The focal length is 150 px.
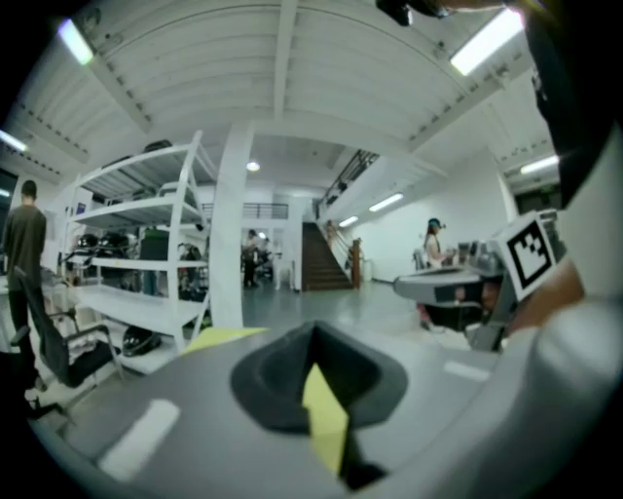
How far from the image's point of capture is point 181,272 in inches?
142.52

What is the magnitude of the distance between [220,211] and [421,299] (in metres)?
1.477

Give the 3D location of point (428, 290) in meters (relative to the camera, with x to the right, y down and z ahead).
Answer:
(0.124, 0.044, 0.131)

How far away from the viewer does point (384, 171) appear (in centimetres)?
253.6

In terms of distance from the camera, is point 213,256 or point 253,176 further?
point 253,176

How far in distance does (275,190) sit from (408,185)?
594.0 centimetres

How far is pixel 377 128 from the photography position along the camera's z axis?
5.373ft

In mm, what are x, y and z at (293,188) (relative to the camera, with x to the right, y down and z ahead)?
(-1025, -3198, 7167)

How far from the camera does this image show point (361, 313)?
85.01 inches

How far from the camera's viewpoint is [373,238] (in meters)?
4.926

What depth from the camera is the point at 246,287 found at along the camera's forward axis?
12.769 ft

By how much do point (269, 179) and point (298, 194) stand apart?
163.5 centimetres

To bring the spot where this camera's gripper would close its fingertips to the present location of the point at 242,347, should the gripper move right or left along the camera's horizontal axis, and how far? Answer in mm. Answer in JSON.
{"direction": "left", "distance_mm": 45}

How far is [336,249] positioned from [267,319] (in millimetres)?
4093

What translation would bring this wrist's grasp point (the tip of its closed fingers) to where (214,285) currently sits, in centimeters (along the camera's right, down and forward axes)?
(-87.1, 24.9, 101.3)

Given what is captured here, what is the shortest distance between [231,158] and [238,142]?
21.7 centimetres

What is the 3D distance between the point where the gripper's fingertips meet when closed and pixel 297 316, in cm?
219.3

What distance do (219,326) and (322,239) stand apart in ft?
16.947

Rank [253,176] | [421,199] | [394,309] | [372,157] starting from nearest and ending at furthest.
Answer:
[394,309]
[421,199]
[372,157]
[253,176]

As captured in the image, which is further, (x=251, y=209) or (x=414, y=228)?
(x=251, y=209)

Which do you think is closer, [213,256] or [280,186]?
[213,256]

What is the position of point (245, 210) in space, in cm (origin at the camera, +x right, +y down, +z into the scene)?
(-334.9, -201.3, 674.4)

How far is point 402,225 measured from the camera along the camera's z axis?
11.877 ft

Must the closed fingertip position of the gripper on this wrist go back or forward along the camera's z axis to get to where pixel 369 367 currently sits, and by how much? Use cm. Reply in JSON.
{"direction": "back", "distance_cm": 5.2}

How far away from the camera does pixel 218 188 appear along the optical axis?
1.177 metres

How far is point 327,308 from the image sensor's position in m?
2.401

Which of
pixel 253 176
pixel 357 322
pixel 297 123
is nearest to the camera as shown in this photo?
pixel 297 123
